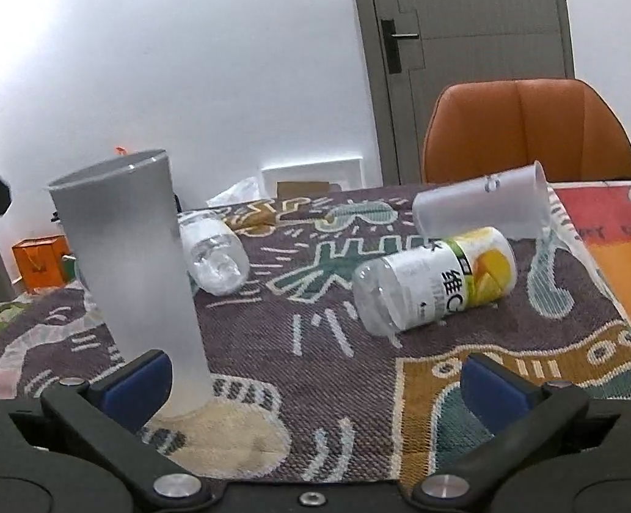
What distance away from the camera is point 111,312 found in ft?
0.880

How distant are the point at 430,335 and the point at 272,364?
4.99 inches

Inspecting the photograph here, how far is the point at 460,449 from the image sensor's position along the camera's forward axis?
0.237 metres

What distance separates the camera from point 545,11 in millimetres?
1484

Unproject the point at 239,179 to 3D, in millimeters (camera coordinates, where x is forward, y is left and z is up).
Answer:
(2075, 354, 357)

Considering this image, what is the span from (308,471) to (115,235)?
0.177m

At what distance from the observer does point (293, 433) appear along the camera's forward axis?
0.907ft

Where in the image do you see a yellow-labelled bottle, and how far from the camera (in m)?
(440, 279), 0.337 m

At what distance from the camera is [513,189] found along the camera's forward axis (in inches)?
16.93

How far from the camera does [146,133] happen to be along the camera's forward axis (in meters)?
2.072

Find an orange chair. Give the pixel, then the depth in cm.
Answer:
[526,129], 88.5 cm

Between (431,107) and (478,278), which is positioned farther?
(431,107)

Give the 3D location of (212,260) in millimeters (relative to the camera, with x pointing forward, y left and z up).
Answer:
(459, 105, -4)

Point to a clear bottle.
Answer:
[214,255]

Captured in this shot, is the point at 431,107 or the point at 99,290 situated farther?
the point at 431,107

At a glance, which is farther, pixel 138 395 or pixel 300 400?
pixel 300 400

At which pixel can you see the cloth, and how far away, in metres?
(300, 331), 0.393 metres

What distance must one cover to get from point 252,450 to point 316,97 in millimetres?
1769

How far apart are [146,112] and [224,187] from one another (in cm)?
54.1

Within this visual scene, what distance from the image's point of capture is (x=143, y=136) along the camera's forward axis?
2083 mm

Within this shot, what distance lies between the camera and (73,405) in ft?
0.247
